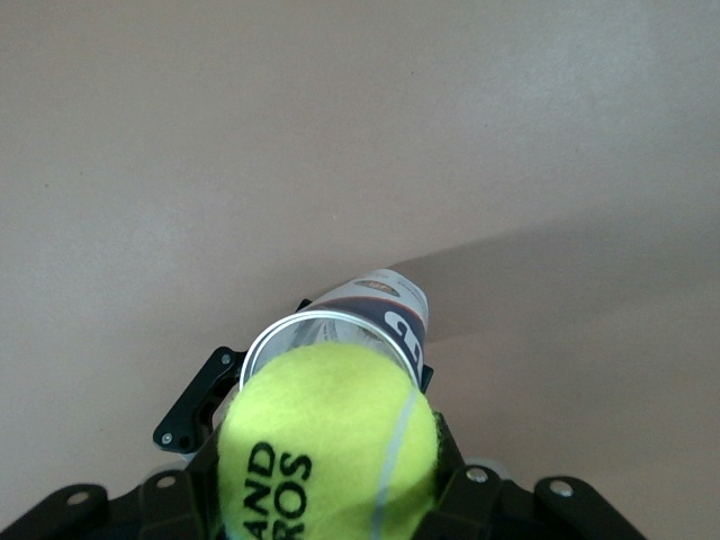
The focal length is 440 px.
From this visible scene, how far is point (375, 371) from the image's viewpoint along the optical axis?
0.123m

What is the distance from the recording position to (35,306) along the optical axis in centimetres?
42.7

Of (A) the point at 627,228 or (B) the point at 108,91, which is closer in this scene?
(A) the point at 627,228

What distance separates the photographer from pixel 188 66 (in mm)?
363

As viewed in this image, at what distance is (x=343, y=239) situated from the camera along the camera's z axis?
368mm

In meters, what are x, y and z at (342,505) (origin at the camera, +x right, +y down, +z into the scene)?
(-0.005, 0.055, 0.103)

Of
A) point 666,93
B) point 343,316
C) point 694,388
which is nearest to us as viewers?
point 343,316

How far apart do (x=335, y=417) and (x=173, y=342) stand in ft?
1.142

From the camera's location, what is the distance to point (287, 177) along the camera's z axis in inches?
14.42

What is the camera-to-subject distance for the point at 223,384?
0.266 m

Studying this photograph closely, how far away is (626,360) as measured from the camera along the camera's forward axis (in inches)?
13.78

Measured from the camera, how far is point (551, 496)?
0.101 m

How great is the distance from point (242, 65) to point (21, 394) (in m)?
0.403

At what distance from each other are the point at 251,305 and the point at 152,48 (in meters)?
0.234

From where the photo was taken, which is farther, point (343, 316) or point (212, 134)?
point (212, 134)

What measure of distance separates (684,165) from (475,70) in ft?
0.559

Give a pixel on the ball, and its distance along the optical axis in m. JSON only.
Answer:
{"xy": [326, 443], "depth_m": 0.106}

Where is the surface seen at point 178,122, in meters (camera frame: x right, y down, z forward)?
(-0.159, -0.129, 0.372)
